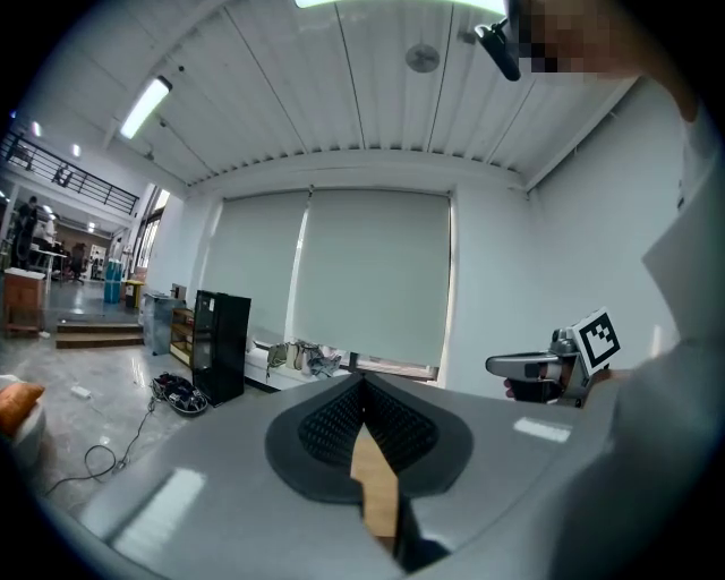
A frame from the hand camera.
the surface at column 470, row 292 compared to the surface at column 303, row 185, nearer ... surface at column 470, row 292
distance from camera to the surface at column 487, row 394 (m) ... 1.31
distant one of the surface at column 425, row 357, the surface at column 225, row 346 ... surface at column 425, row 357
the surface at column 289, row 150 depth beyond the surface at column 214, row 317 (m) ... 0.55
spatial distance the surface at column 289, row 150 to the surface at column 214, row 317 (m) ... 2.16
